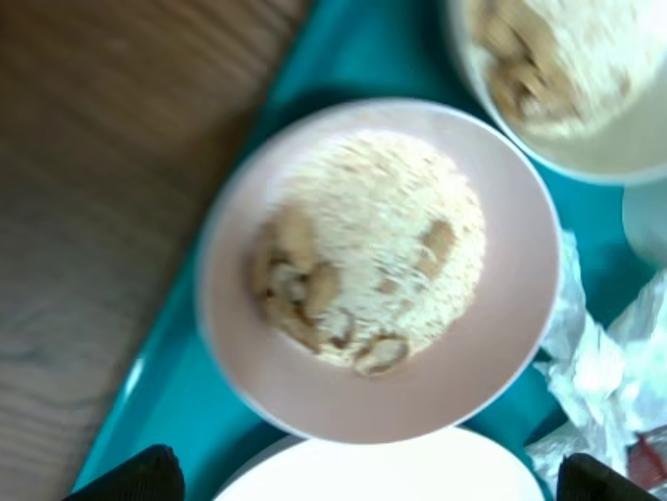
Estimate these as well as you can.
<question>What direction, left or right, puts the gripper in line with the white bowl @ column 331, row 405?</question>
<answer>Looks like left.</answer>
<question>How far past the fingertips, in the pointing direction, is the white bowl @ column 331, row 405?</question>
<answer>About 9.0 centimetres along the axis.</answer>
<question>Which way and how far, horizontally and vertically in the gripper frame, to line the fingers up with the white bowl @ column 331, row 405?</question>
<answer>It's 1.4 centimetres left and 5.7 centimetres down in the gripper's frame.</answer>
